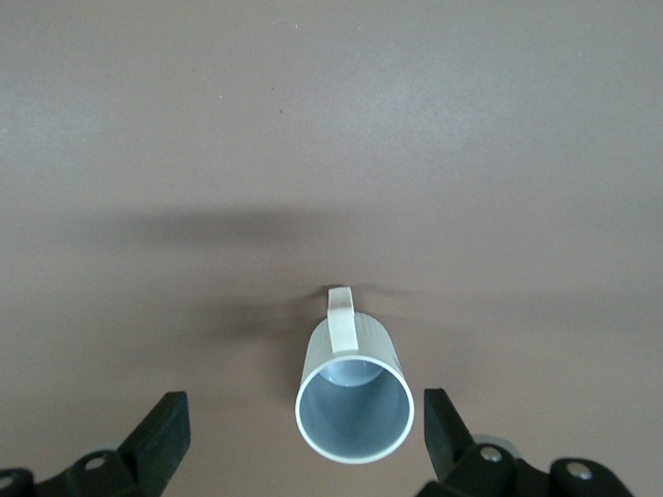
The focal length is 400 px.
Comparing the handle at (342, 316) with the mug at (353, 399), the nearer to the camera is the handle.
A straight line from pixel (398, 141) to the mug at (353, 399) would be 223 millimetres long.
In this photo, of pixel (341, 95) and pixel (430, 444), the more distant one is pixel (341, 95).
